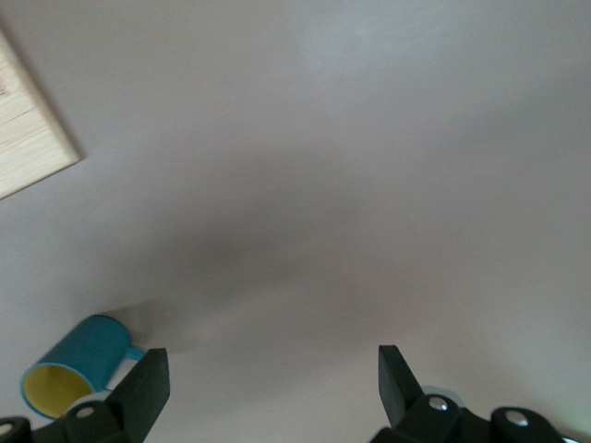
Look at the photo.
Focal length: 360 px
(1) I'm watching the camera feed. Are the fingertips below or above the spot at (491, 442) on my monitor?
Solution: above
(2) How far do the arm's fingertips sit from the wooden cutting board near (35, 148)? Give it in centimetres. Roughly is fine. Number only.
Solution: 39
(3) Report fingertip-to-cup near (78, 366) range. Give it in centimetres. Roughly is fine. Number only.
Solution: 33
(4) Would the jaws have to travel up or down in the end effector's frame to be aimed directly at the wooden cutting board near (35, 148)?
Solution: up
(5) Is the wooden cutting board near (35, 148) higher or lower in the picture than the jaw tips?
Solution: higher
